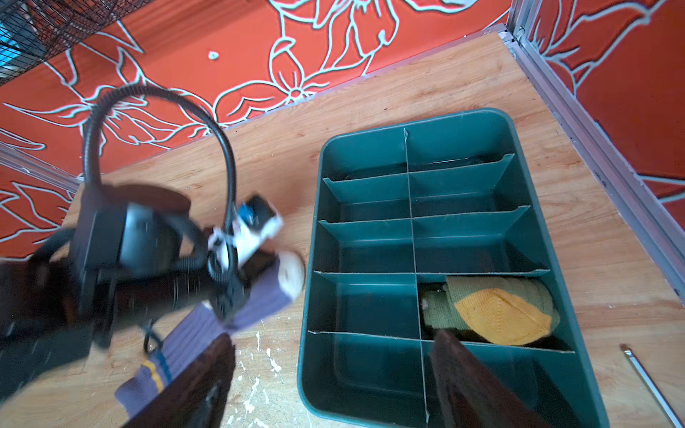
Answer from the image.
Input: Distance the end effector must still advance to draw even with the green divided tray @ <460, 171>, in millimeters? Answer in JSON.
Output: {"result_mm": 221}
Input: How much do the fingers need to go left or right to get in line with the green divided tray @ <460, 171>, in millimeters? Answer in JSON. Use signs: + is right.
Output: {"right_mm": 160}
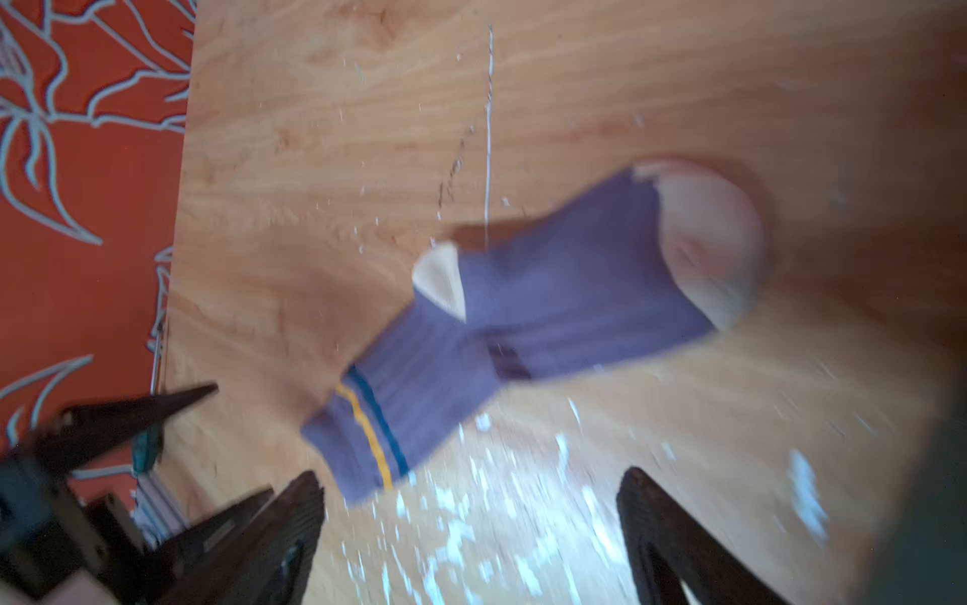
Input: Distance the end effector must still advance to draw even with the sock @ <632, 274>, in millimeters? Answer in JSON.
Output: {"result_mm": 93}
Input: How much do the fingers need to go left or right to get in line with the sock @ <632, 274>, in millimeters? Answer in JSON. Positive means right.
Output: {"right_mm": 82}
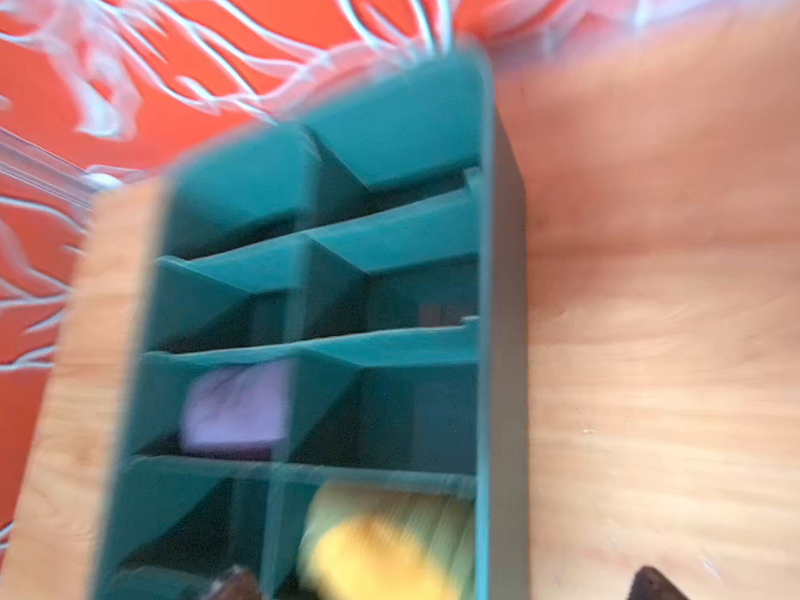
Input: Distance the end effector must still advance to draw even with the green divided tray @ <340, 259>, in millimeters? Answer in JSON.
Output: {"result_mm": 205}
Input: How much do the fingers need to go left or right to get in line with the green divided tray @ <340, 259>, in millimeters? Answer in JSON. Count right as positive.
Output: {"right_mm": -64}
